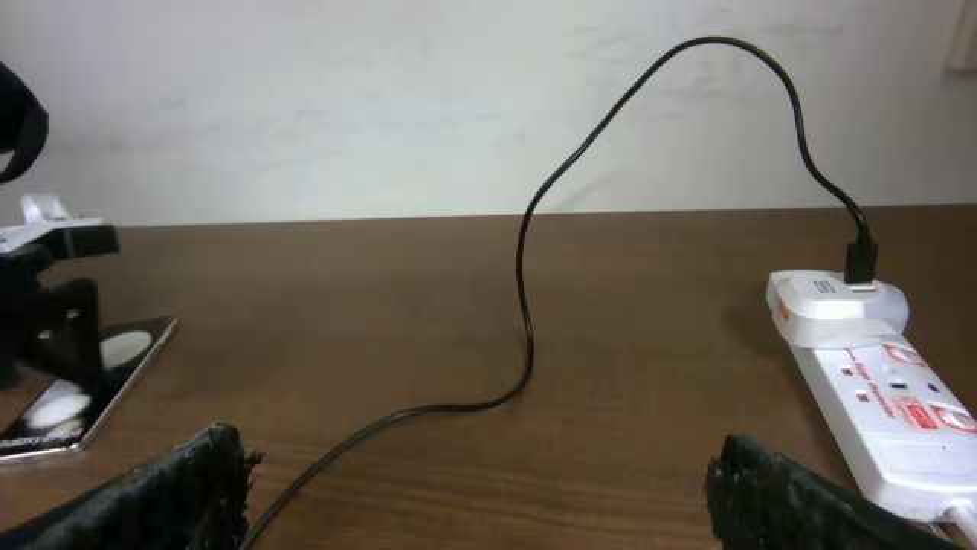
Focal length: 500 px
Which direction, left or right, aligns the end effector with the phone?
left
I want to know how far the phone is from the camera. Answer in cm.
36.1
